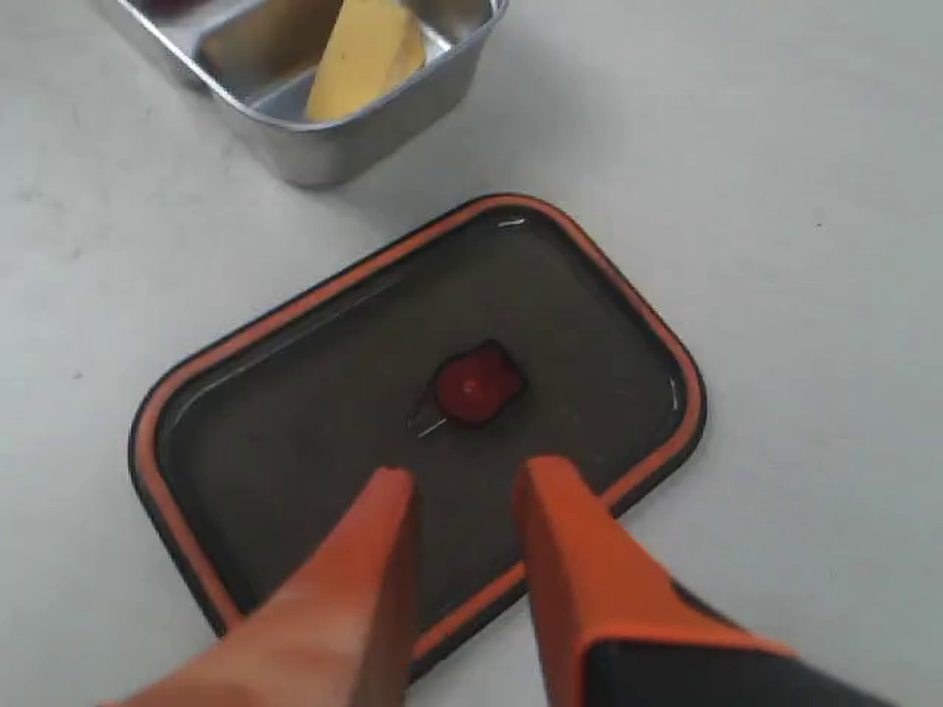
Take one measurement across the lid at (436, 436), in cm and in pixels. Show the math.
Physical span ≈ 22.2 cm
Edge pixels: (189, 583), (652, 309)
Span in pixels = √((652 - 189)² + (583 - 309)²) = 538 px
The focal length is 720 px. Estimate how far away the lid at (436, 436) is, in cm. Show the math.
Distance from the camera = focal length · physical span / span in pixels = 720 · 22.2 / 538 = 29.7 cm
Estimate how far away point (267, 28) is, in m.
0.347
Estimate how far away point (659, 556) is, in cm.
30.3
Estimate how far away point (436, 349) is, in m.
0.322
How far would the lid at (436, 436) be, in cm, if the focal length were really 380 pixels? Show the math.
Distance from the camera = focal length · physical span / span in pixels = 380 · 22.2 / 538 = 15.7 cm
